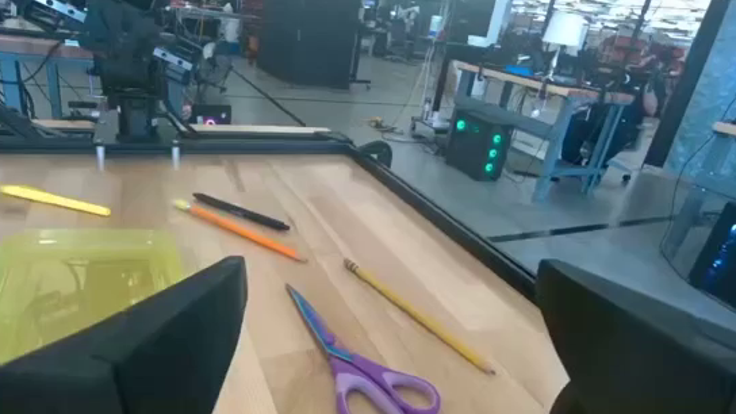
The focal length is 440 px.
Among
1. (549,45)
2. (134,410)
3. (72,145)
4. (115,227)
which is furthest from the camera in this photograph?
(549,45)

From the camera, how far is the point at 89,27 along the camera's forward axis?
0.48m

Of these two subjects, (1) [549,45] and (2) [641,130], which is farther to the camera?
(2) [641,130]

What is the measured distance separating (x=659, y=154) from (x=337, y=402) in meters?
4.80

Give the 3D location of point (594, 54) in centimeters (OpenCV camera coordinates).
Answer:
(172.2, -115.9, 340.1)

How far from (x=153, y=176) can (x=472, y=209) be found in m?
2.55

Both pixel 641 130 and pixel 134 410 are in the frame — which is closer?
pixel 134 410

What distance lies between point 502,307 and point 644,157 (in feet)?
15.23

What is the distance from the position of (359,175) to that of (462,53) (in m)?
3.38

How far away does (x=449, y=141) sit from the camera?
3.80 meters

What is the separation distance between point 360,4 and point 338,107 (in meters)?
1.12

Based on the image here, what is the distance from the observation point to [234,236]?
49.4cm

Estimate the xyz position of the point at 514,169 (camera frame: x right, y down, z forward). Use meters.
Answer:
(1.282, -0.326, 3.911)

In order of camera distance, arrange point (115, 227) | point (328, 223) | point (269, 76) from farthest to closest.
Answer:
point (269, 76)
point (328, 223)
point (115, 227)

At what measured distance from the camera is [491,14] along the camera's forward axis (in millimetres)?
3496

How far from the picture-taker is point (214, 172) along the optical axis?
0.66m

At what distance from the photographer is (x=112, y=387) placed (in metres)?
0.06

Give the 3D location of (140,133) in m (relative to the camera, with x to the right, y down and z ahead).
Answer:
(-0.355, -0.115, 0.667)

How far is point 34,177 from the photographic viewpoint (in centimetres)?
54.1

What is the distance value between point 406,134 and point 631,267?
90.10 inches

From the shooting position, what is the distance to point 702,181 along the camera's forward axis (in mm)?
2788

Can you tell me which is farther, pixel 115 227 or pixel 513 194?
pixel 513 194

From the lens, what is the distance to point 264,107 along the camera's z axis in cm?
357.5
